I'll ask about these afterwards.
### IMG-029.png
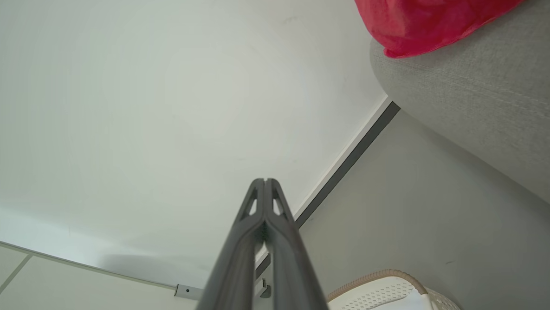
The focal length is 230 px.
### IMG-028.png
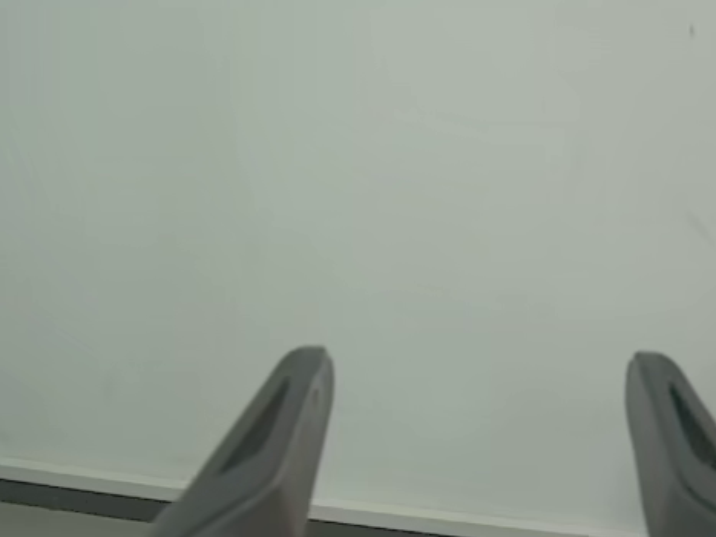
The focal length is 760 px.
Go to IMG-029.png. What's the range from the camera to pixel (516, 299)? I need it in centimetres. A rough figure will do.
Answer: 32
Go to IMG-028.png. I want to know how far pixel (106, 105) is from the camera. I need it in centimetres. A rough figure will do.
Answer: 77
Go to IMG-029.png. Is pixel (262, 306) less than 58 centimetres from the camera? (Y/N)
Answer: N.
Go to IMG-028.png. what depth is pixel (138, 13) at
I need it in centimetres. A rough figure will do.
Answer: 73
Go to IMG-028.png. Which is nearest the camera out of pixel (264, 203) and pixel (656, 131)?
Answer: pixel (656, 131)
